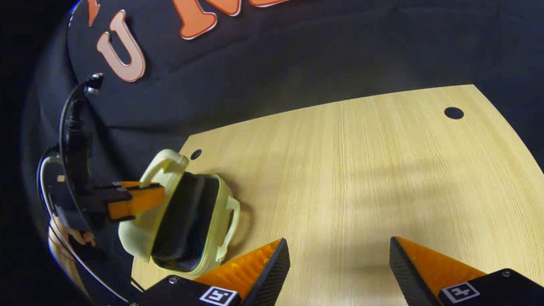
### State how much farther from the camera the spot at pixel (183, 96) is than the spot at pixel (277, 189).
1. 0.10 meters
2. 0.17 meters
2

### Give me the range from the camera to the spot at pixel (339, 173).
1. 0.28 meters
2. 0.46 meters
2

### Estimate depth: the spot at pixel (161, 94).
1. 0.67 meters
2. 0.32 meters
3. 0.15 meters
1

